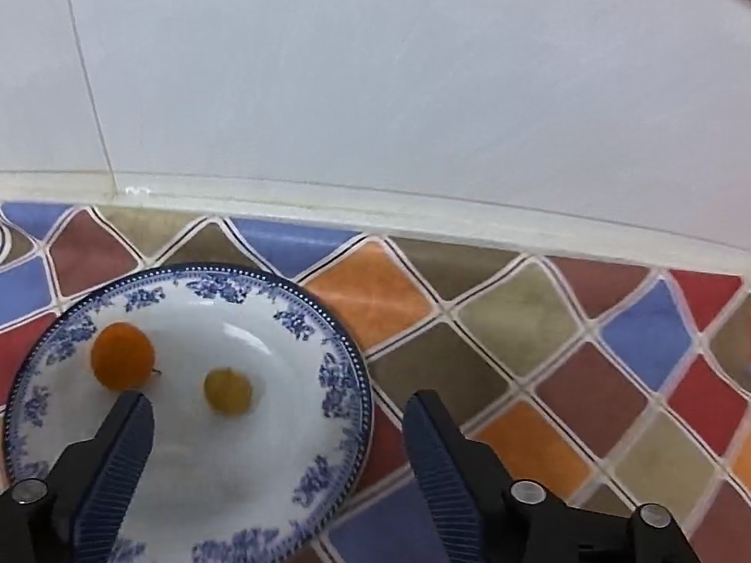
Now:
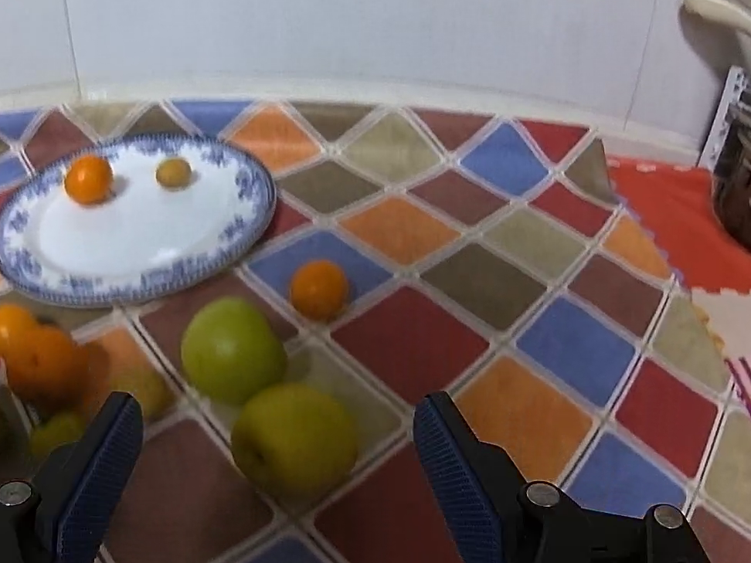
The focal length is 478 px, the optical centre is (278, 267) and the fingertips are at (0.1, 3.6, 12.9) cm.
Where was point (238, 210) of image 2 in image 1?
[322, 441]
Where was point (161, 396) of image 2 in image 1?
out of view
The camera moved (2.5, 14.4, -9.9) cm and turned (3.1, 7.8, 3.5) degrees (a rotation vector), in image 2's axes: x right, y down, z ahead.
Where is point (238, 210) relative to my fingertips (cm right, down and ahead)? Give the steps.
Match in image 1: (322, 441)
Lens distortion: small
With the camera's turn undone = (322, 441) rotated by (-3.1, -7.8, -3.5) degrees = (269, 469)
Shift in y = 469 - 210 = 259 px
Pixels from centre = 469 - 267 = 202 px
Depth = (focal length * move down - pixels from centre * move ahead) / shift = (478 * 14.4 - 202 * (-9.9)) / 259 = (6883.2 - (-1999.8)) / 259 = 8883 / 259 = 34.3 cm
Right of the camera = (x - centre x) * depth / focal length = (238 - 278) * 34.3 / 478 = -2.9 cm
Down from the camera = (y - centre y) * depth / focal length = (210 - 267) * 34.3 / 478 = -4.1 cm
From the fingertips = (right, down, depth) - fingertips = (-2.9, -4.1, 34.3) - (0.1, 3.6, 12.9) = (-3.0, -7.7, 21.4) cm
Between the fingers? no
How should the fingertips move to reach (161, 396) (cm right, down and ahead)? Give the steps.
Match in image 1: out of view, so can't triangulate
Depth ≈ 20.9 cm
Right of the camera ≈ -5.4 cm
Down from the camera ≈ 5.9 cm
From the fingertips = (right, down, depth) - fingertips = (-5.4, 5.9, 20.9) - (0.1, 3.6, 12.9) = (-5.5, 2.3, 8.0) cm
Between the fingers? no
